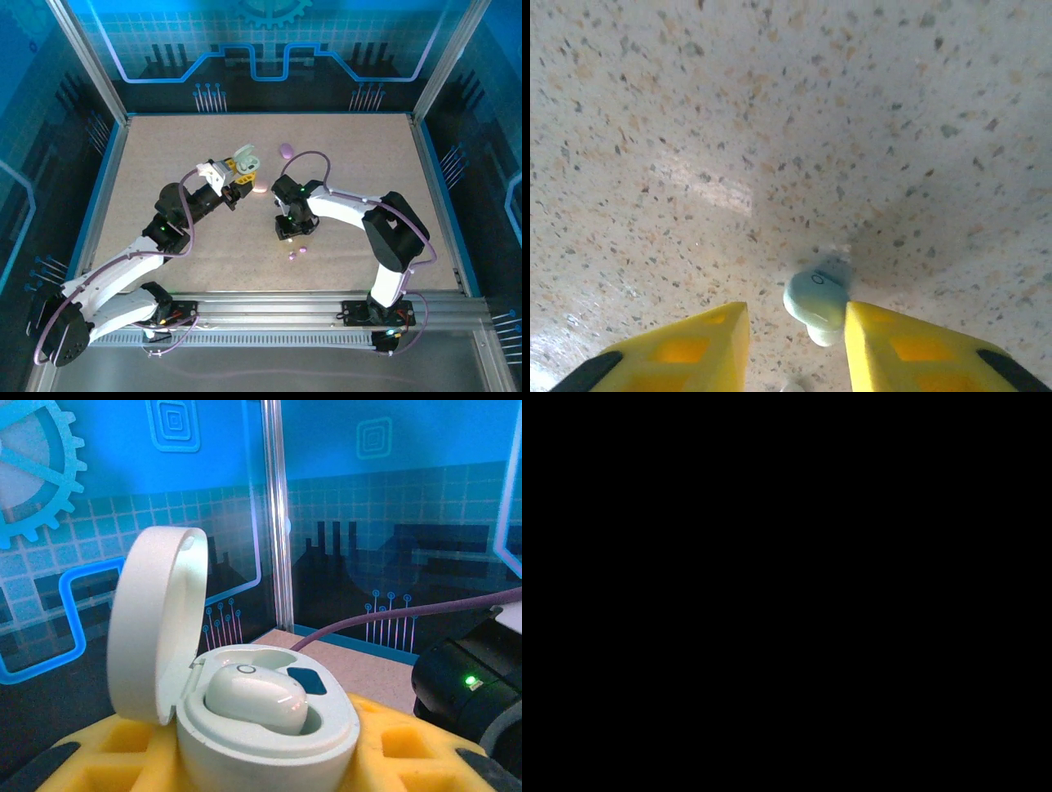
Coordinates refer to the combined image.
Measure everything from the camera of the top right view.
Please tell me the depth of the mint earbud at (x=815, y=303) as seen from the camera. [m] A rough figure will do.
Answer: ~0.09 metres
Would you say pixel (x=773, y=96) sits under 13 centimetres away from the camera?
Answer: Yes
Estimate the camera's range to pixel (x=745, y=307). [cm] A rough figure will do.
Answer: ~9 centimetres
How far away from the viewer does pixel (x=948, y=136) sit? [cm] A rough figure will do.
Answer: ~8 centimetres
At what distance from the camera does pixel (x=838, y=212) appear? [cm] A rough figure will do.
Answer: ~10 centimetres
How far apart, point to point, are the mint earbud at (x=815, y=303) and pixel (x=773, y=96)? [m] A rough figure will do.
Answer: ~0.06 metres
